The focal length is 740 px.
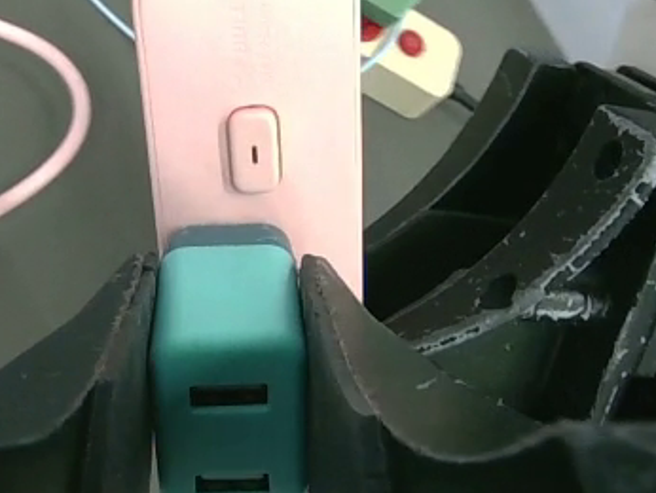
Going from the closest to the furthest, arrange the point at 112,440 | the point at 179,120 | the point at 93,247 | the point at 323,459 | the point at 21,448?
the point at 21,448 → the point at 112,440 → the point at 323,459 → the point at 179,120 → the point at 93,247

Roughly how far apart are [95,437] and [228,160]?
2.91 inches

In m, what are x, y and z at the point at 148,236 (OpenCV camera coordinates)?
(-0.082, -0.005, 0.334)

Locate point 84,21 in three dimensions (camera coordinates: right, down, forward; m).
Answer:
(-0.119, -0.109, 0.342)

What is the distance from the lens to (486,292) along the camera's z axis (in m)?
0.160

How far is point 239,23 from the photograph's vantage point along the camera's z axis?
0.138m

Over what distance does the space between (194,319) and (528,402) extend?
0.084 m

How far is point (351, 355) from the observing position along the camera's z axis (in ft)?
0.321

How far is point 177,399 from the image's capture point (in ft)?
0.401

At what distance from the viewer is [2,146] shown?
0.310m

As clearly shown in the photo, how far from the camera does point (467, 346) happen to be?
0.161 m

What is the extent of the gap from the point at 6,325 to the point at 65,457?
0.246 meters

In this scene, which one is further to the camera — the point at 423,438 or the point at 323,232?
the point at 323,232

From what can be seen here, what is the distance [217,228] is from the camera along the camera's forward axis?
15.3 centimetres

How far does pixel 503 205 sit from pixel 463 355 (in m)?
0.046

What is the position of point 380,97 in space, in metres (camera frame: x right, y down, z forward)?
(0.028, -0.083, 0.413)

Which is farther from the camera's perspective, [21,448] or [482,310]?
[482,310]

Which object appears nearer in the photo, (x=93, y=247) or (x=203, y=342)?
(x=203, y=342)

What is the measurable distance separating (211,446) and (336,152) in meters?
0.062

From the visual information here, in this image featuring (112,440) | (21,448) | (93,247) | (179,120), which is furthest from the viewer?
(93,247)

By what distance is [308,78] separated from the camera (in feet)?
0.472

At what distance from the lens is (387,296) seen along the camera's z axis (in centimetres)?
19.0

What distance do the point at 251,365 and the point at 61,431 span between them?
53 mm
